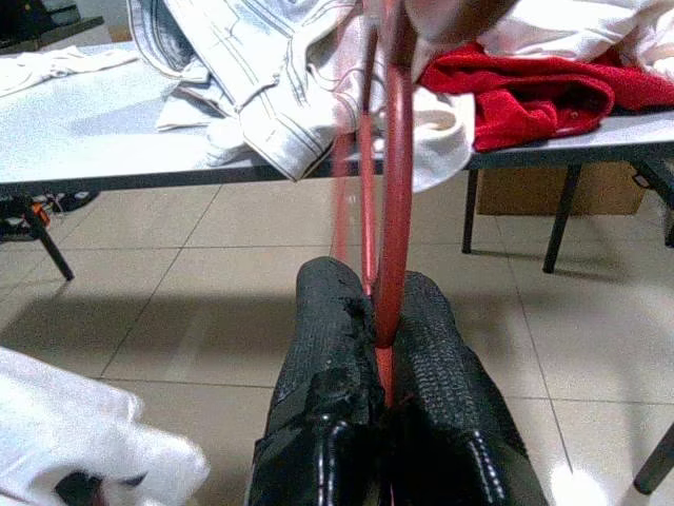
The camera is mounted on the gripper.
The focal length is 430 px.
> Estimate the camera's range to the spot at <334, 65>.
Roughly 36 centimetres.
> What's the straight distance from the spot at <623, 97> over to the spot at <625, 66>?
Roughly 5 centimetres.
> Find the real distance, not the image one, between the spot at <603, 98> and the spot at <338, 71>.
Roughly 21 centimetres.
